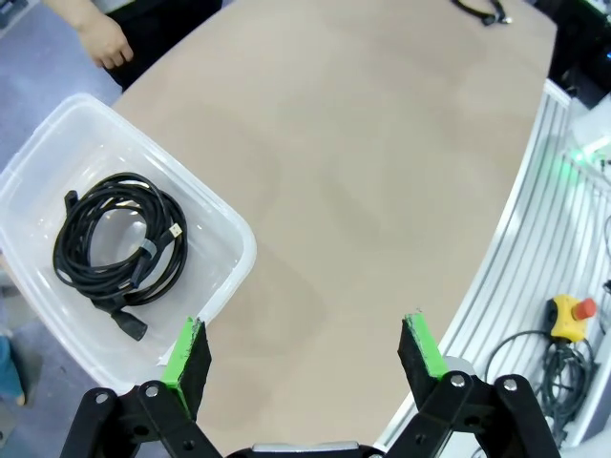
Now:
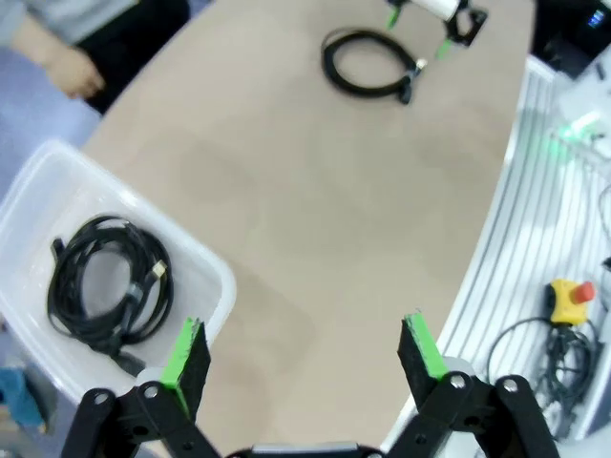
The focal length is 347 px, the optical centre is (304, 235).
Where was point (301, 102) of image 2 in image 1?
[330, 91]
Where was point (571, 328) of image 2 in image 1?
[569, 345]
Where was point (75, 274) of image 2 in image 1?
[87, 227]
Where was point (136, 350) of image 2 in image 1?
[140, 312]
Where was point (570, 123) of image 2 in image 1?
[582, 147]
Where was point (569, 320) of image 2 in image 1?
[568, 335]
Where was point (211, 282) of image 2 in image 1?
[225, 252]
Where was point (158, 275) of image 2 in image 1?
[175, 235]
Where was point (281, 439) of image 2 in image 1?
[277, 420]
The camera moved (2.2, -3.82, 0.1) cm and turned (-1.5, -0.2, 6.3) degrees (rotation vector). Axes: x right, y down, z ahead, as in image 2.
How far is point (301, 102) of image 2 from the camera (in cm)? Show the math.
Same point in image 1: (330, 91)
Lens distortion: too large to triangulate
Depth by eye ≈ 48.5 cm
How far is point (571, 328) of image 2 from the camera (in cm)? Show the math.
Same point in image 1: (569, 345)
Lens distortion: too large to triangulate
Depth by eye ≈ 52.4 cm
